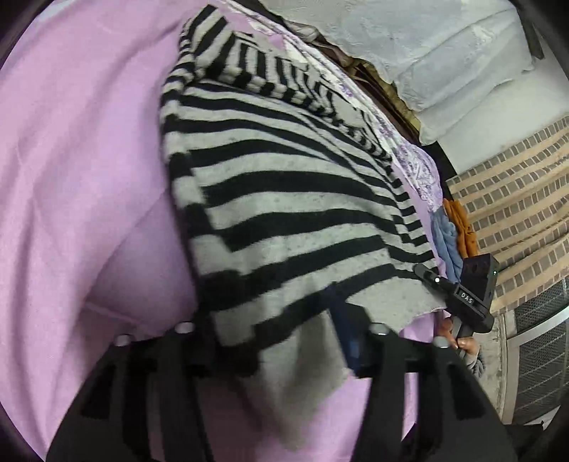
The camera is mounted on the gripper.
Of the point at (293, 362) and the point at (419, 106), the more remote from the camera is the point at (419, 106).
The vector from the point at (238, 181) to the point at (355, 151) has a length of 220mm.
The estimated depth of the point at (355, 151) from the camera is 278mm.
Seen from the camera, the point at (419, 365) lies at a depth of 62mm.
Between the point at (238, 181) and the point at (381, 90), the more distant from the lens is the point at (381, 90).
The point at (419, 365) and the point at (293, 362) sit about 56mm from each other.
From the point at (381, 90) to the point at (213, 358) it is 914mm.
